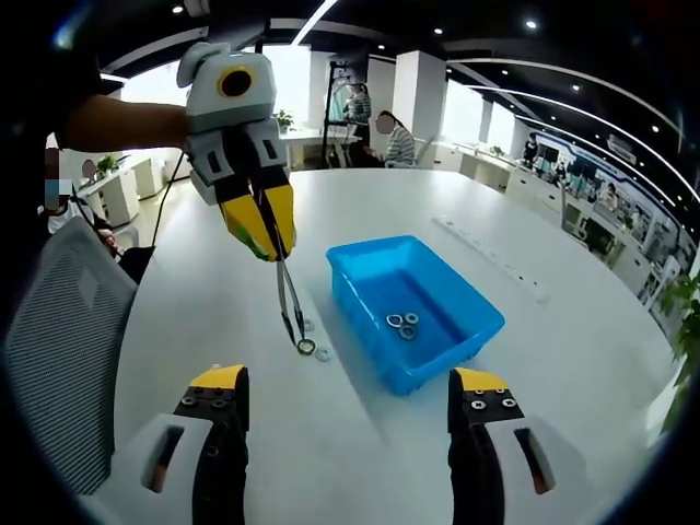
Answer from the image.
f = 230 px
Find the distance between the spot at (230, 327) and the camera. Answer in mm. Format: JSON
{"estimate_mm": 216}

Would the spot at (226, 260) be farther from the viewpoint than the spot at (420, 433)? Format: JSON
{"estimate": true}

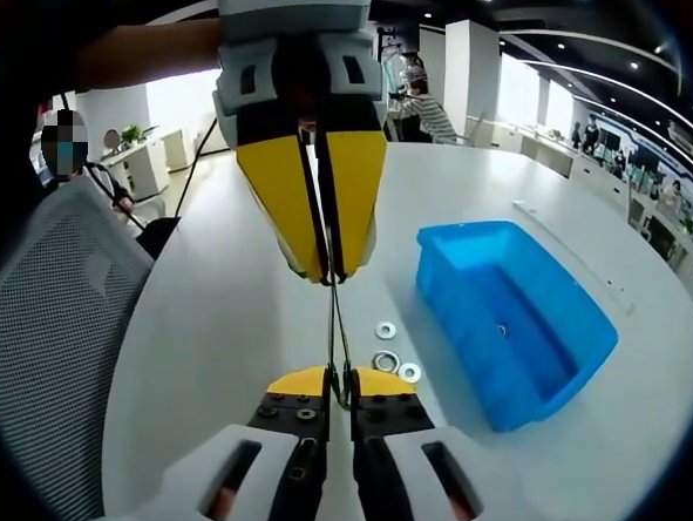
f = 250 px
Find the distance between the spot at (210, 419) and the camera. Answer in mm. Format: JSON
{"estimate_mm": 118}

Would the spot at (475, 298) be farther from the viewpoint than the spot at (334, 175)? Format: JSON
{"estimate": true}

